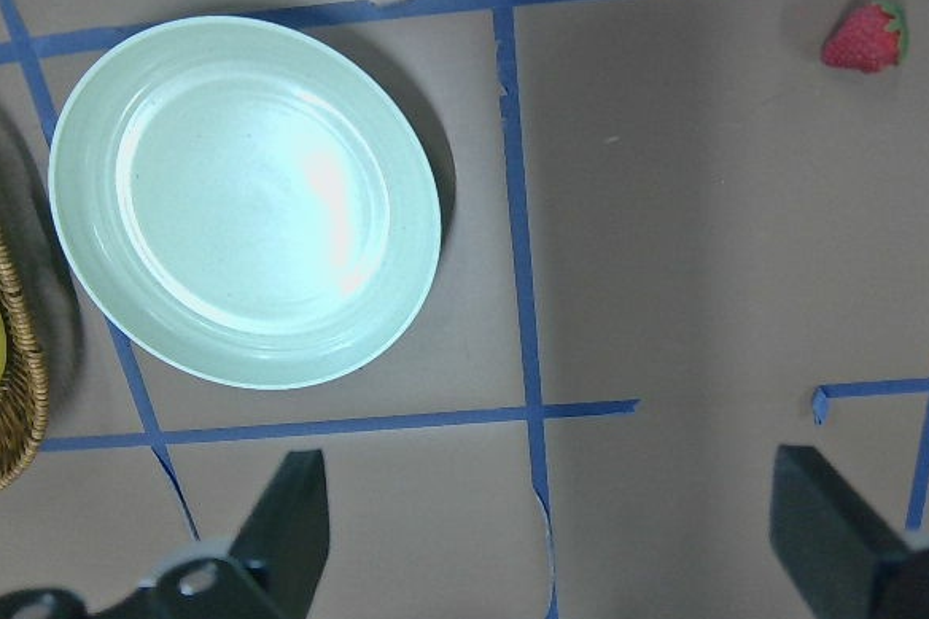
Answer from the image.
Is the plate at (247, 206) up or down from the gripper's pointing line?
Move up.
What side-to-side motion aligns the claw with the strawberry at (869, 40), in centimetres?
15.0 centimetres right, roughly.
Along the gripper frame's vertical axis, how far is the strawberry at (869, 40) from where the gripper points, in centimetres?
It's 10.9 centimetres up in the gripper's frame.
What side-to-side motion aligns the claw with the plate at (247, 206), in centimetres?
14.6 centimetres left, roughly.
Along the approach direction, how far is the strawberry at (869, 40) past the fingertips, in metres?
0.200 metres or so.
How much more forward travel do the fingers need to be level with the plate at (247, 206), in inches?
That'd be 9.4 inches.
